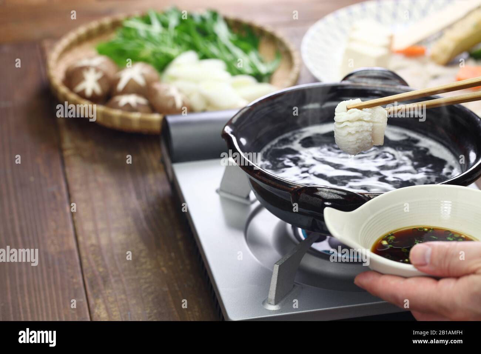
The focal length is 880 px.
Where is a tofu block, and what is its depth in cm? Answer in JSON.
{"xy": [363, 57], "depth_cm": 108.6}
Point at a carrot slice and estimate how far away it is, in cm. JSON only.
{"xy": [413, 51], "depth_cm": 112.8}
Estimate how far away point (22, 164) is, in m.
1.008
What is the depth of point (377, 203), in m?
0.731
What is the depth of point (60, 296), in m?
0.843
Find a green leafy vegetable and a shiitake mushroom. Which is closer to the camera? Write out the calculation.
Green leafy vegetable: pixel (184, 38), depth ≈ 121.3 cm
Shiitake mushroom: pixel (95, 63), depth ≈ 109.7 cm
Depths: 109.7 < 121.3
Answer: shiitake mushroom
